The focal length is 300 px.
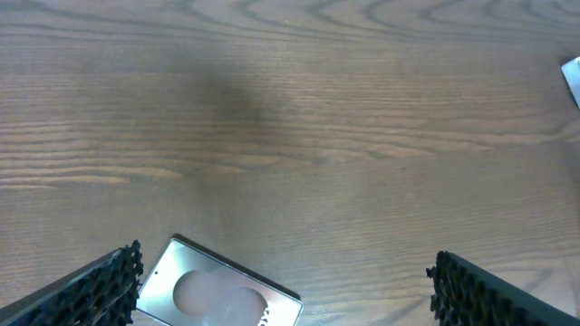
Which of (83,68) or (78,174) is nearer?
(78,174)

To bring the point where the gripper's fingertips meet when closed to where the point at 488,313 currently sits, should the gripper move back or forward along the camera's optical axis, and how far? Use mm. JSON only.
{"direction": "back", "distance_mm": 25}

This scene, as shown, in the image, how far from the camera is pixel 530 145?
465 mm

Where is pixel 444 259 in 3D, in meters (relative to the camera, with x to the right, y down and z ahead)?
(0.046, 0.029, 0.089)

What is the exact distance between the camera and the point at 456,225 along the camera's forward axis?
399 mm

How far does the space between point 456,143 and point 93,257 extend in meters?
0.491

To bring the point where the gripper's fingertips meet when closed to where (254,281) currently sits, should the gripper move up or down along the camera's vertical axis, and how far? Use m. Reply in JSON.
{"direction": "down", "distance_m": 0.095}

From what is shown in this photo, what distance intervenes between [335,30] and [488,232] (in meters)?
0.370

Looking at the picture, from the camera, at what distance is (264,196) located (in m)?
0.361

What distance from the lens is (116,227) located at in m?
0.320

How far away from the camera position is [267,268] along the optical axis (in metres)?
0.337

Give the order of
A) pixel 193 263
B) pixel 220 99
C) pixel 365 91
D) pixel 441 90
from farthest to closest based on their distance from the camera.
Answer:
pixel 441 90
pixel 365 91
pixel 220 99
pixel 193 263

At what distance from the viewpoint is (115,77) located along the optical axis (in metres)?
0.369

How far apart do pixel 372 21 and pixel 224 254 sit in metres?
0.419

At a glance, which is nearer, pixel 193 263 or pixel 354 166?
pixel 193 263

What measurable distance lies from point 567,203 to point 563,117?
15.4cm

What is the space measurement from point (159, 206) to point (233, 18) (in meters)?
0.286

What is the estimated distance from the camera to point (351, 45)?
1.491ft

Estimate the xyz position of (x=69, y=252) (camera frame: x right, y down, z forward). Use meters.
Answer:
(-0.234, 0.093, 0.305)

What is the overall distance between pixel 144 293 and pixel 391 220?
0.299 metres

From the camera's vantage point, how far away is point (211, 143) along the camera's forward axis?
367mm

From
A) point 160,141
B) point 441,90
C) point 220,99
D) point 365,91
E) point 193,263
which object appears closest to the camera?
point 193,263

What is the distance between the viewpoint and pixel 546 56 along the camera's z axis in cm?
53.2

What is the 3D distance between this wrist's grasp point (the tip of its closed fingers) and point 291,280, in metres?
0.263

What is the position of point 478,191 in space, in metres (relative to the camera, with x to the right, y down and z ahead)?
(0.267, 0.040, 0.421)

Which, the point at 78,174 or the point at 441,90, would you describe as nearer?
the point at 78,174

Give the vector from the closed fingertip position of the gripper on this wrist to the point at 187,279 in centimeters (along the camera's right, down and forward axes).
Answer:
(-11.1, 8.9, 21.4)
